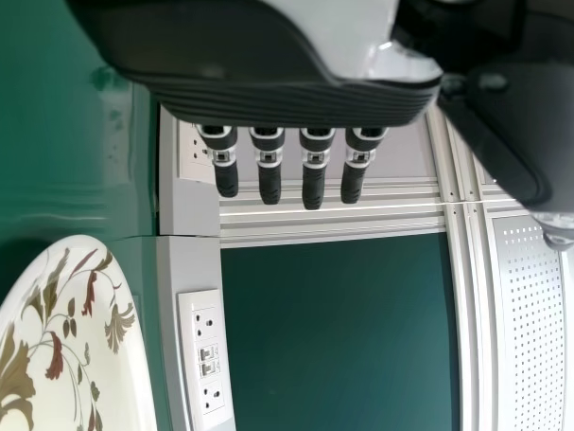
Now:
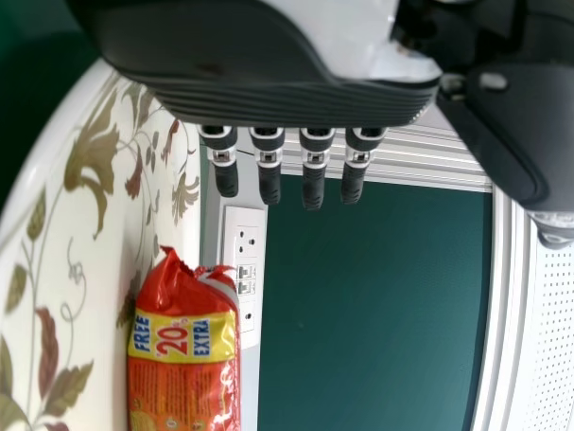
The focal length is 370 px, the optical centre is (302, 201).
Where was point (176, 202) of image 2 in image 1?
[112, 333]
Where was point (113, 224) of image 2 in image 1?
[41, 411]
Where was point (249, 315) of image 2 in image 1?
[217, 393]
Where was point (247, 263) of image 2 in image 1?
[207, 345]
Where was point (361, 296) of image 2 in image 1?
[327, 356]
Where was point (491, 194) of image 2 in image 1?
[445, 233]
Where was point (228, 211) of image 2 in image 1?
[181, 299]
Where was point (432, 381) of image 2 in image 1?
[411, 422]
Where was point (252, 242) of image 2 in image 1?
[209, 323]
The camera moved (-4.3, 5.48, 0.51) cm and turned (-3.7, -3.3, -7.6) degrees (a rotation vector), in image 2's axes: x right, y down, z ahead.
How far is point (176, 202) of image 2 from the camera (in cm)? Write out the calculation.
Same point in image 1: (112, 333)
Lens distortion: too large to triangulate
Depth by eye: about 21.7 cm
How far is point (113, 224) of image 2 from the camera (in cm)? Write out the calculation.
Same point in image 1: (41, 411)
Lens distortion: too large to triangulate
Depth by eye: about 11.5 cm
